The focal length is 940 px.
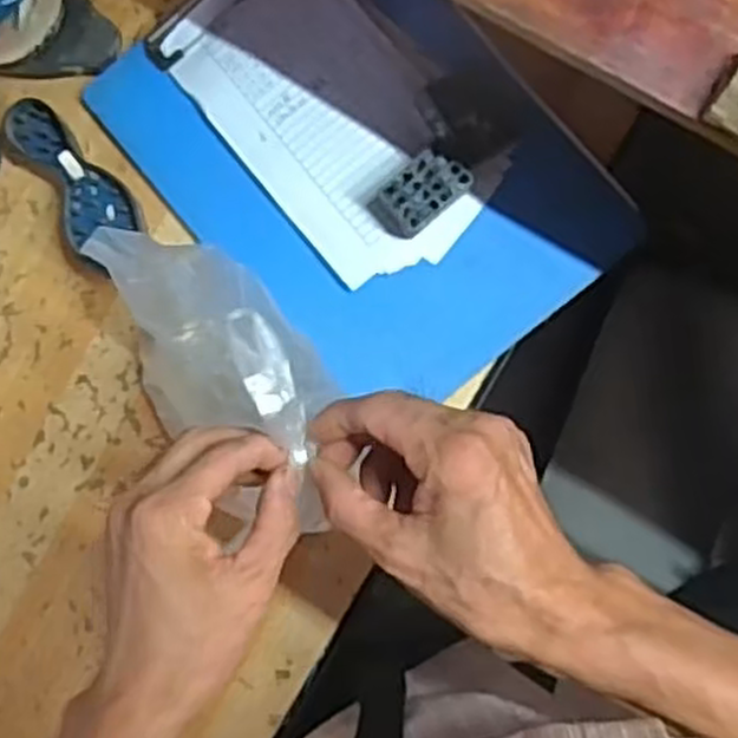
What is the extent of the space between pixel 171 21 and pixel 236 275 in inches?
7.94

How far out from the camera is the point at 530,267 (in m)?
0.630

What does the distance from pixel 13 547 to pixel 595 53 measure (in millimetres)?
485

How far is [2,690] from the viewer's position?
2.093 feet

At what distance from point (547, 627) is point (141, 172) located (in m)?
0.399

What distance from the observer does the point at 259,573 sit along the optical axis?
0.411 meters

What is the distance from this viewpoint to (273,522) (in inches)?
16.76

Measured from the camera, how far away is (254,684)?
2.103 feet

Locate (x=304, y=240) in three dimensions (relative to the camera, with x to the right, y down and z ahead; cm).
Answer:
(-4.5, -8.6, 61.8)

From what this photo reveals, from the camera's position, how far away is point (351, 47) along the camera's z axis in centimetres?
61.1

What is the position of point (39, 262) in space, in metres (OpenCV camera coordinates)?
(-0.231, -0.075, 0.628)

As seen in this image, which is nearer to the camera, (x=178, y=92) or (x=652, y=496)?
(x=178, y=92)

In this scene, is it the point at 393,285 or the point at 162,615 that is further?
the point at 393,285

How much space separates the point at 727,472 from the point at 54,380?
0.978m

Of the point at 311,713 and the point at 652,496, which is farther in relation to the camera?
the point at 652,496

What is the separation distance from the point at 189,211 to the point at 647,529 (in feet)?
2.995

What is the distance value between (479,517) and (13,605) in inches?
15.52

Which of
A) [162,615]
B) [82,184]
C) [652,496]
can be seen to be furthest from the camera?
[652,496]

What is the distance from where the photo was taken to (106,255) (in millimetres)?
558

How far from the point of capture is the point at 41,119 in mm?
604

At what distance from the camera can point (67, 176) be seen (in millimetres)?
595

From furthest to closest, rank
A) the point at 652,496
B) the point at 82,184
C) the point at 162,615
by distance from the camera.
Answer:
the point at 652,496 > the point at 82,184 > the point at 162,615

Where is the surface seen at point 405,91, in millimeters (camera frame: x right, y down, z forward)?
(21, -182, 617)
